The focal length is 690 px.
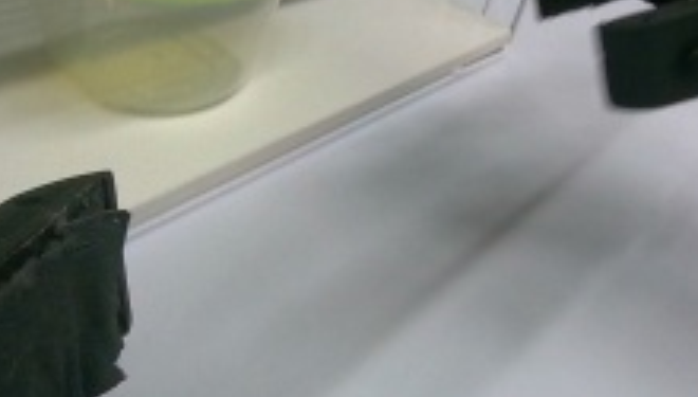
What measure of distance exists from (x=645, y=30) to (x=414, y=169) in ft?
0.49

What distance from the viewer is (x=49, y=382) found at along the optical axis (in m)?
0.07

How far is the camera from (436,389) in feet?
0.71

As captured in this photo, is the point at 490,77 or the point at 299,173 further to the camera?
the point at 490,77

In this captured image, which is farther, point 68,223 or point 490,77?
point 490,77

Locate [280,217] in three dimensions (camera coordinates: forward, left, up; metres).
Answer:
(0.258, 0.025, -0.007)

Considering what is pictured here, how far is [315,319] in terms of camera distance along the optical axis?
0.23 meters

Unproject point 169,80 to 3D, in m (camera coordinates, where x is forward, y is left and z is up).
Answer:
(0.250, 0.063, 0.042)

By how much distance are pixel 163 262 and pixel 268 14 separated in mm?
98

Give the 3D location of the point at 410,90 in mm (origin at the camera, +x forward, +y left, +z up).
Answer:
(334, -31, 53)

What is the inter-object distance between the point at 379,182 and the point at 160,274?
0.324 ft

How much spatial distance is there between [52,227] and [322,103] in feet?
0.74

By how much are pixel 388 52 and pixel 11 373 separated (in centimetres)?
29.2

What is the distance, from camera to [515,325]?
24.4 cm

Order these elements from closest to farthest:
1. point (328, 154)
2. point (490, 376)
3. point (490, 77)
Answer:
point (490, 376), point (328, 154), point (490, 77)

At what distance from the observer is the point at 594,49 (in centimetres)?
43.2

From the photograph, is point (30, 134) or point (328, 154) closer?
point (30, 134)

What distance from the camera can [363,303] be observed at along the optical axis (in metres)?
0.24

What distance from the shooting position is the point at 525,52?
0.41m

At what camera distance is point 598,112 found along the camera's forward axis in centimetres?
37.2

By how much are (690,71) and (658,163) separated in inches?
8.08

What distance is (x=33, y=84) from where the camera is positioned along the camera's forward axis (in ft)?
0.85

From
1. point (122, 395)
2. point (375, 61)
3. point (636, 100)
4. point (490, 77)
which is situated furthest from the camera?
point (490, 77)
